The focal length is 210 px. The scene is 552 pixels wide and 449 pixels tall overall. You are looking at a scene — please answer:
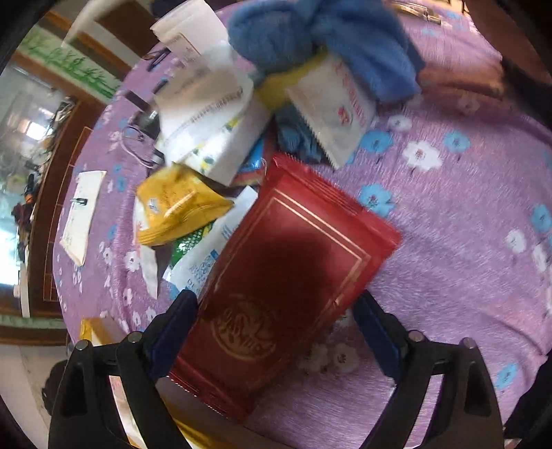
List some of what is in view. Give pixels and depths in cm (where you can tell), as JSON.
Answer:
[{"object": "purple flowered tablecloth", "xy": [466, 242]}, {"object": "white-and-blue printed wrapper", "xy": [207, 256], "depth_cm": 13.3}]

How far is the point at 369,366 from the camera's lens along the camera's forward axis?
0.10 m

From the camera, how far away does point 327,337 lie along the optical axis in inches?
4.53

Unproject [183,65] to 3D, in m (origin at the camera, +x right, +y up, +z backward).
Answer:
(-0.161, 0.291, -0.259)

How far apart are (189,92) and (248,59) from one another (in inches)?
1.72

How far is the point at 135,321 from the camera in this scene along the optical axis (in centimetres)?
17.7

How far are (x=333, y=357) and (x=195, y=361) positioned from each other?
0.09m

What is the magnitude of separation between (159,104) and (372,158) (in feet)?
0.51

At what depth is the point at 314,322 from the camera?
0.10 m

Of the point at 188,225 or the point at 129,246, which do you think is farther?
the point at 129,246

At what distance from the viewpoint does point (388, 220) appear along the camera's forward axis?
0.11 metres

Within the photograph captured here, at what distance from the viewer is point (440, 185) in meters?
0.10

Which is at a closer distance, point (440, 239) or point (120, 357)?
point (120, 357)

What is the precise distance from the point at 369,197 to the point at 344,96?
61 mm

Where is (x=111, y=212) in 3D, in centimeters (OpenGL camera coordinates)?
(-22.6, 2.8, -22.9)

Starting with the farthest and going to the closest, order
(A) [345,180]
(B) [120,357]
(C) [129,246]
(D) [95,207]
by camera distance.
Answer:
(D) [95,207] > (C) [129,246] > (A) [345,180] > (B) [120,357]

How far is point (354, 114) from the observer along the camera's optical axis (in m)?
0.10

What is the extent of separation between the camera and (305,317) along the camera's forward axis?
0.336 feet
